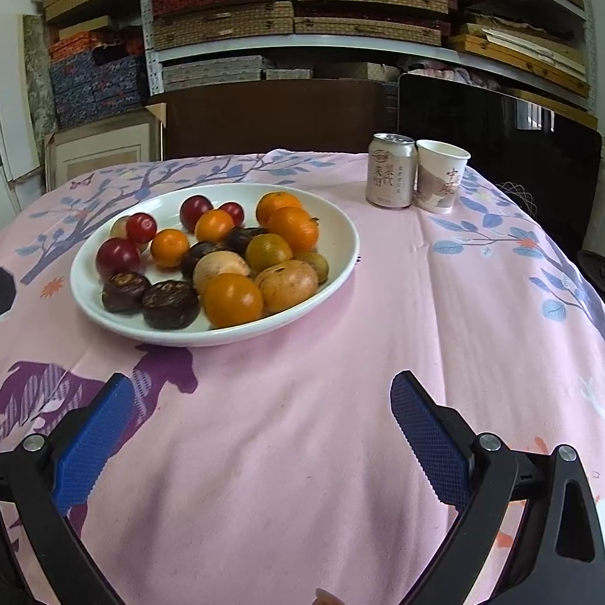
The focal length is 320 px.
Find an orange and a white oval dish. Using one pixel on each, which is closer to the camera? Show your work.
Orange: pixel (234, 299), depth ≈ 19.0 cm
White oval dish: pixel (338, 243), depth ≈ 27.9 cm
Comparison: 19.0 < 27.9
Closer: orange
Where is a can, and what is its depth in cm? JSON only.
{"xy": [393, 154], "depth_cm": 34.2}
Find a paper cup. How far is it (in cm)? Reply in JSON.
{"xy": [442, 163], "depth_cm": 32.1}
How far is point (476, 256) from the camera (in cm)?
27.6
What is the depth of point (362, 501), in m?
0.126
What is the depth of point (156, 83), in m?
1.052
